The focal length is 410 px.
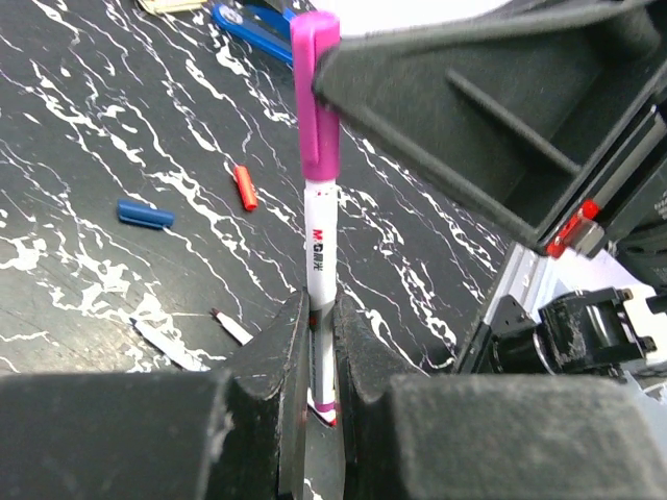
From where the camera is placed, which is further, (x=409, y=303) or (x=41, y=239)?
(x=409, y=303)

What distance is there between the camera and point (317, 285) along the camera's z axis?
135 mm

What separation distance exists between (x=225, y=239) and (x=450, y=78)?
275mm

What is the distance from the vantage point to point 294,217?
1.330 ft

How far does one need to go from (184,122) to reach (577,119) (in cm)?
34.6

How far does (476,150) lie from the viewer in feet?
0.387

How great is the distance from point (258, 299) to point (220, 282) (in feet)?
0.115

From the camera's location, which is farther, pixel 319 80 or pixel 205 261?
pixel 205 261

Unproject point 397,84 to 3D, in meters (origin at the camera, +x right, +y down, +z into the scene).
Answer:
(0.018, -0.042, 0.102)

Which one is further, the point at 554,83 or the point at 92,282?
the point at 92,282

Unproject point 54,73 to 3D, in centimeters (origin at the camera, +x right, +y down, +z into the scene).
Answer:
(-22.4, -14.8, 33.3)

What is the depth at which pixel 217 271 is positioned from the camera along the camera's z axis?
1.094 ft

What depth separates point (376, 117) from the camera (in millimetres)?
103

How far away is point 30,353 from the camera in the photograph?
24.3 centimetres

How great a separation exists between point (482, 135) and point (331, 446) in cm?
27.8

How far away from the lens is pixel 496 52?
0.354 ft

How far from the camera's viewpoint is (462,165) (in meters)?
0.118

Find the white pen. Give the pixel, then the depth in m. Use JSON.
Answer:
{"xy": [321, 245], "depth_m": 0.127}
